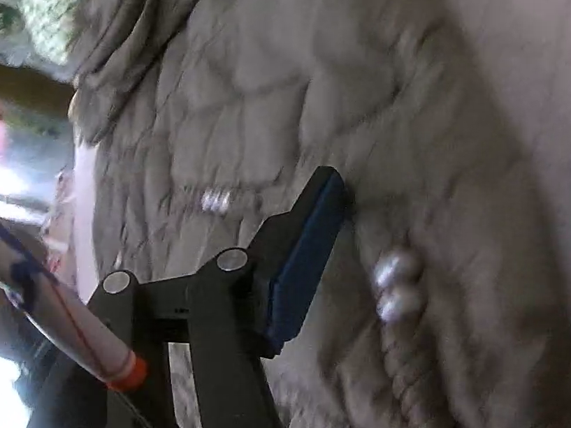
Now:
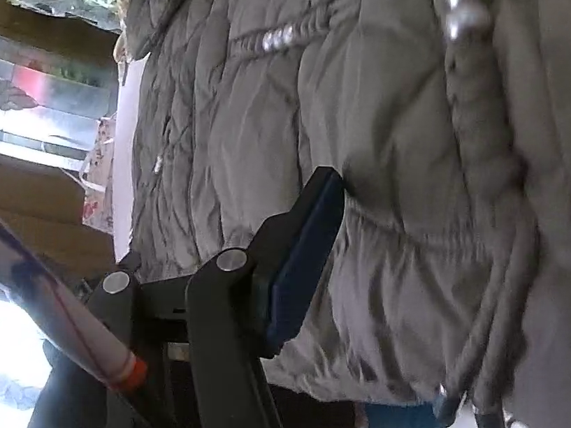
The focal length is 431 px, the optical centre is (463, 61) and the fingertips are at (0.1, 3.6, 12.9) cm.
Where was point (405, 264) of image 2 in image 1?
out of view
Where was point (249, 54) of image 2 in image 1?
[191, 204]
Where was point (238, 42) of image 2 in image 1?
[181, 186]
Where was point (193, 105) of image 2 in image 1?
[146, 224]
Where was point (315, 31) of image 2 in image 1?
[249, 210]
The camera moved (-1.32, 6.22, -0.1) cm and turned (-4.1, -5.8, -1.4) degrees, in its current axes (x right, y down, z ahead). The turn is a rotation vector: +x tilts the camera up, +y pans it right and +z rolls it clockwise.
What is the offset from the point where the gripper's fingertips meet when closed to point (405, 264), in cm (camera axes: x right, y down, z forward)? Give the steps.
Same point in image 1: out of view, so can't triangulate
Depth ≈ 10.4 cm
Right of the camera ≈ -1.5 cm
Down from the camera ≈ 5.3 cm
From the fingertips = (right, down, depth) − fingertips = (-1.5, 5.3, 10.4) − (0.1, 3.6, 12.9) = (-1.6, 1.7, -2.5) cm
If I closed now, would that point be between the fingertips? maybe
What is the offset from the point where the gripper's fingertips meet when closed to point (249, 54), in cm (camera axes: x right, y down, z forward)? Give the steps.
Same point in image 1: (191, 204)
Lens distortion: too large to triangulate
Depth ≈ 20.9 cm
Right of the camera ≈ -11.4 cm
Down from the camera ≈ -0.4 cm
From the fingertips = (right, down, depth) − fingertips = (-11.4, -0.4, 20.9) − (0.1, 3.6, 12.9) = (-11.5, -4.0, 8.0) cm
If I closed now, would that point be between the fingertips? no
